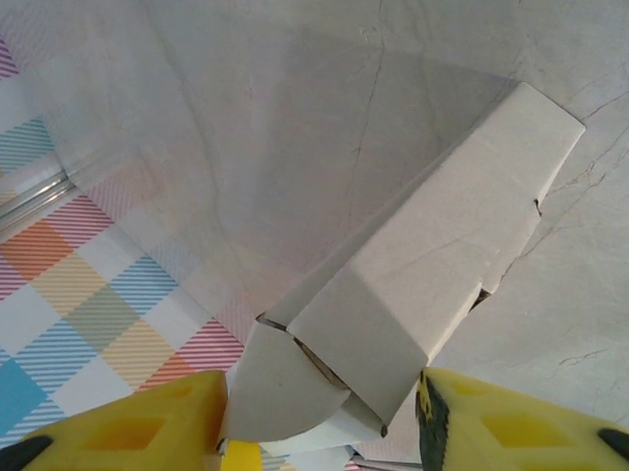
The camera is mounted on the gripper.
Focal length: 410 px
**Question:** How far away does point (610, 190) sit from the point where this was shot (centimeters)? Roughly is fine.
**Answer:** It's roughly 15 centimeters from the lens.

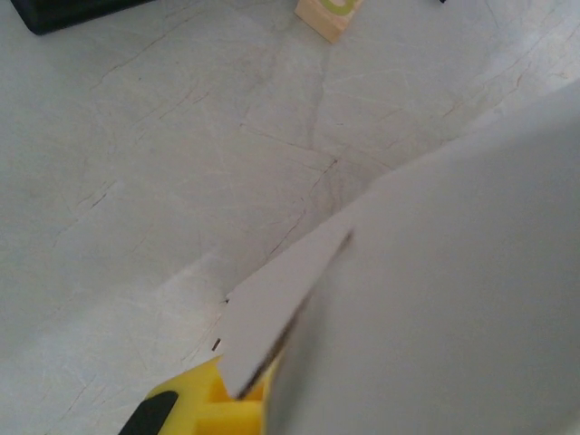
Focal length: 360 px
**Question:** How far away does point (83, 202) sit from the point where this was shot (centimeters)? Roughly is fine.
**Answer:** It's roughly 16 centimeters from the lens.

